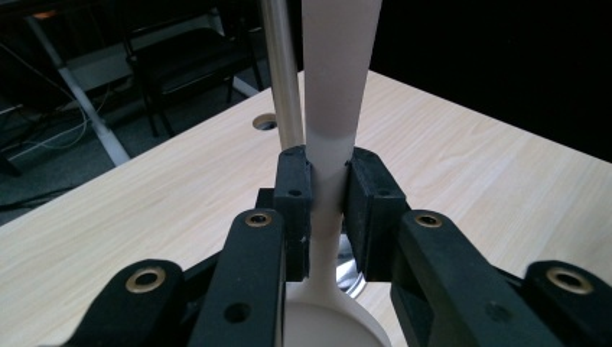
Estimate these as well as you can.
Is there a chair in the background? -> Yes, there is.
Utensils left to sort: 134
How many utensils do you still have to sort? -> 134 utensils
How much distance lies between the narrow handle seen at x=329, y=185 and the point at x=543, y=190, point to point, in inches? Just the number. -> 16.2
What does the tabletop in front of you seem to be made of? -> It seems to be made of light wood or a wood-look laminate.
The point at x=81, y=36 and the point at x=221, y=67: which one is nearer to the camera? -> point at x=221, y=67
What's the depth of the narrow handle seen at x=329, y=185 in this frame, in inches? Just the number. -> 3.9
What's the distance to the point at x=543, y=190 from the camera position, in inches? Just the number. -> 15.3
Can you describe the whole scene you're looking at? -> My two black gripper fingers are closed around the handle of a pale utensil with a wider end, above a light wood-grain table. A shiny metal rod stands just behind it. Past the table there is a dark floor with a black chair, some cables and a pale table leg.
